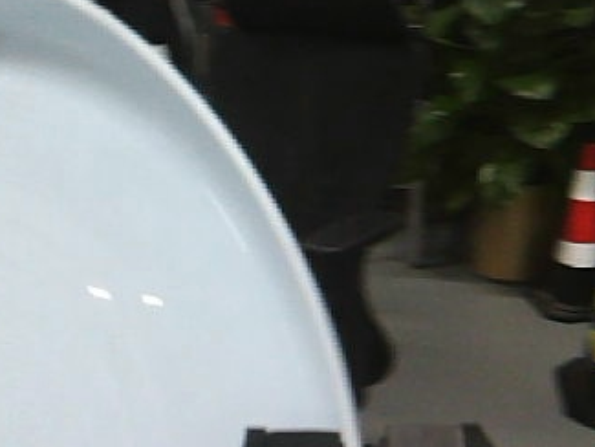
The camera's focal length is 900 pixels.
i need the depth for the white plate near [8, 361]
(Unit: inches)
6.2 inches

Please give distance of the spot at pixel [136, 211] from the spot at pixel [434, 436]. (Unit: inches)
2.7 inches

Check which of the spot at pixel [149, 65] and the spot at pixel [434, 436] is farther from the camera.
The spot at pixel [149, 65]

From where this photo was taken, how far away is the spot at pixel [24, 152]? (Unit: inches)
6.2 inches

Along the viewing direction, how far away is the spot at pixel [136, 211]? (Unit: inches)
5.9 inches

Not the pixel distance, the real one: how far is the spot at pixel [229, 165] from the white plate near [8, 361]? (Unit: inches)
2.1 inches

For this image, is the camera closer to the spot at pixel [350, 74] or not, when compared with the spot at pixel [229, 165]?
No

